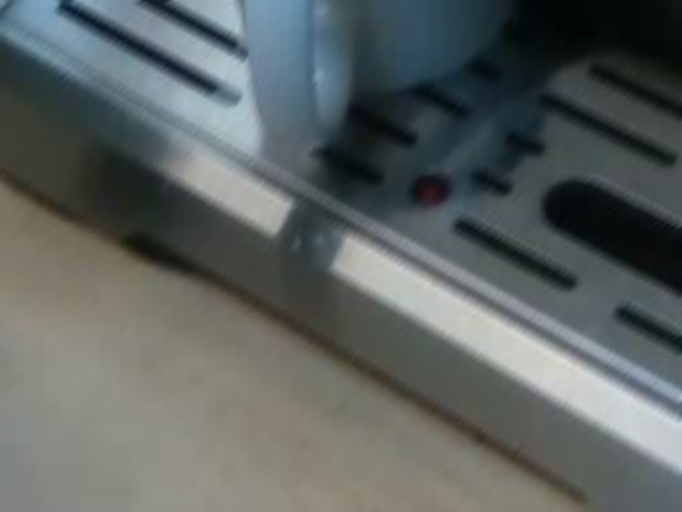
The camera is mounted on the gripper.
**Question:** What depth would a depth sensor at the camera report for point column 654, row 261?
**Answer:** 41.2 centimetres from the camera.

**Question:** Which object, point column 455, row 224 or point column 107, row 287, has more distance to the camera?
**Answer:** Point column 107, row 287 lies farther out.

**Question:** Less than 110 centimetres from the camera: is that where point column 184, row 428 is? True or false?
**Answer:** True.

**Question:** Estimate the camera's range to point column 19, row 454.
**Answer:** I'd say 45.2 centimetres.

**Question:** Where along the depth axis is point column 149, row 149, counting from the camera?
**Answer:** Point column 149, row 149 sits about 44.8 centimetres away.

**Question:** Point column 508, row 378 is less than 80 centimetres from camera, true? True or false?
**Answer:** True.

